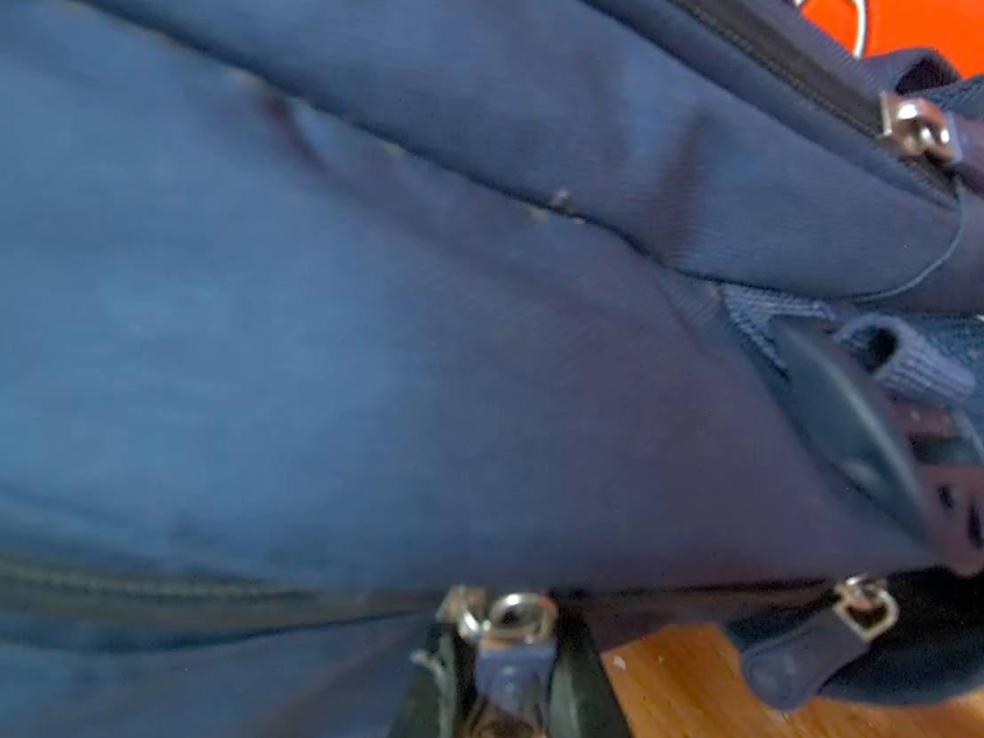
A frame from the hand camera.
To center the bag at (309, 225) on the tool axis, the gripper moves 19 mm left and 66 mm up.
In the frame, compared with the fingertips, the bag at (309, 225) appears higher.
